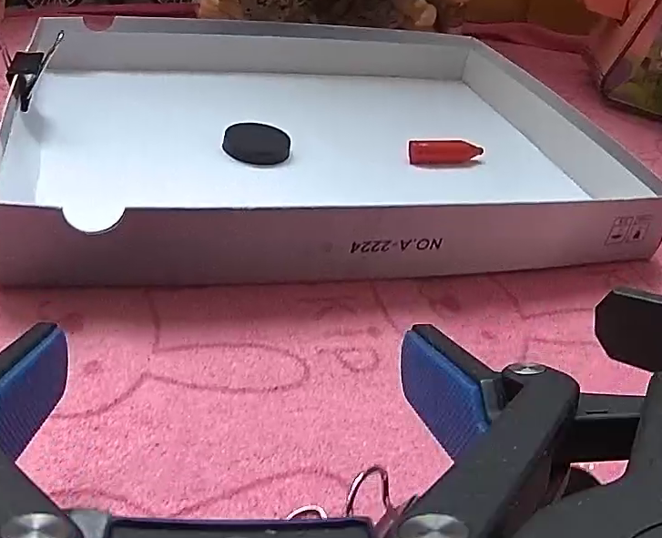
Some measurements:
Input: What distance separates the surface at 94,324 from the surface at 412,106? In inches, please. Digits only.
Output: 10.6
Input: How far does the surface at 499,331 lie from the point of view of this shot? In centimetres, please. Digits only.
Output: 25.4
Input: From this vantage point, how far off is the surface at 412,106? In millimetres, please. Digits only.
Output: 419
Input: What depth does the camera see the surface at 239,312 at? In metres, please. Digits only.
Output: 0.236
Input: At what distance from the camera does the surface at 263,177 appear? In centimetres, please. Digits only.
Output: 31.4
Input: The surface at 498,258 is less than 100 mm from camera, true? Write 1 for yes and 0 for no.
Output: 0
